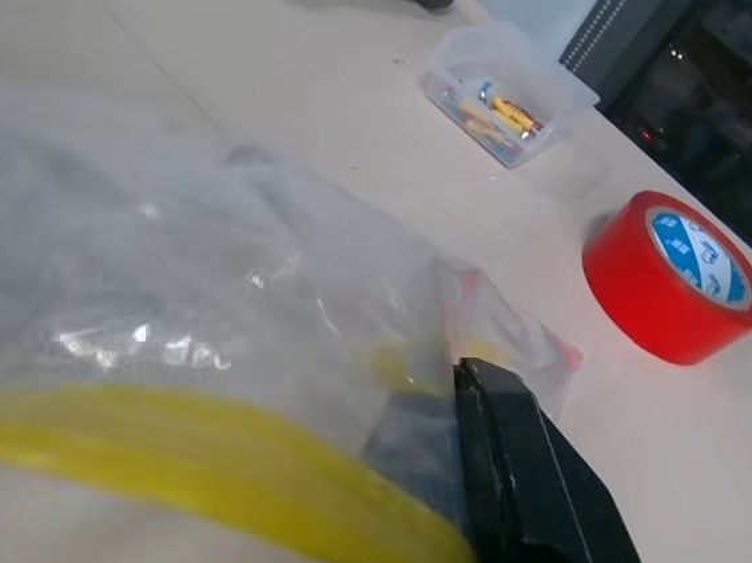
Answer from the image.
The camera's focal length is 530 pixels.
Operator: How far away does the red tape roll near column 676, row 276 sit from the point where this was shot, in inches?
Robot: 11.6 inches
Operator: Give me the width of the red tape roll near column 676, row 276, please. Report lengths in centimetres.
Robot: 10.3 centimetres
